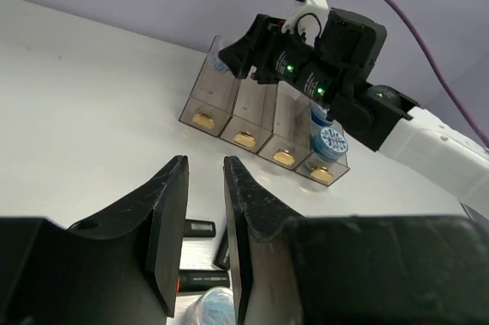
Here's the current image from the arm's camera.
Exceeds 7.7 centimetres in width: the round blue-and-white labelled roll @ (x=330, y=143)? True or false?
false
